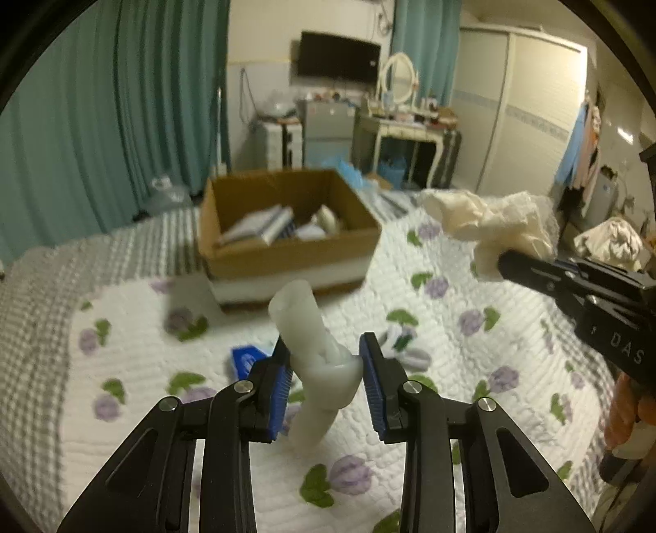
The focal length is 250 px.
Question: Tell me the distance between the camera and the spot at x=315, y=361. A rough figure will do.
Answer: 10 centimeters from the camera.

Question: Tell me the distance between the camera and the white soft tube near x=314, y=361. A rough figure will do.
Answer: 10 centimeters from the camera.

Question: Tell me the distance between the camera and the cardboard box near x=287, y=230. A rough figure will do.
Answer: 35 centimeters from the camera.

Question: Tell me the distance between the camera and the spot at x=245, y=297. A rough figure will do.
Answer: 31 centimeters from the camera.

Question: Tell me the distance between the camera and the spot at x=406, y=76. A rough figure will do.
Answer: 174 centimeters from the camera.

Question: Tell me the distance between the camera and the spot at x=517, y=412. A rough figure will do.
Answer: 20 centimeters from the camera.

